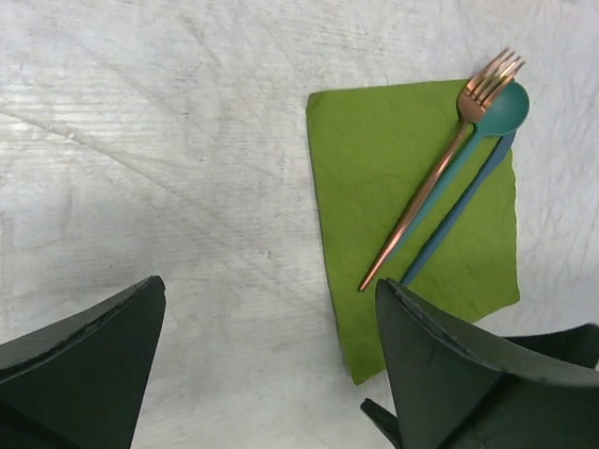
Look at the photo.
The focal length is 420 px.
Of pixel (115,399) and pixel (454,117), is the latter farther from the camera? Return a boolean.
True
Need depth of pixel (32,77) from the camera. Roughly is fine. Write numbers in words.
Twenty centimetres.
how much farther is pixel (363,29) compared to pixel (167,297)
Roughly is fine. Write numbers in words.
Five centimetres.
Measure how far pixel (454,117) and pixel (115,399) are from each other. Roughly is fine. Write numbers in words.
Thirty-one centimetres.
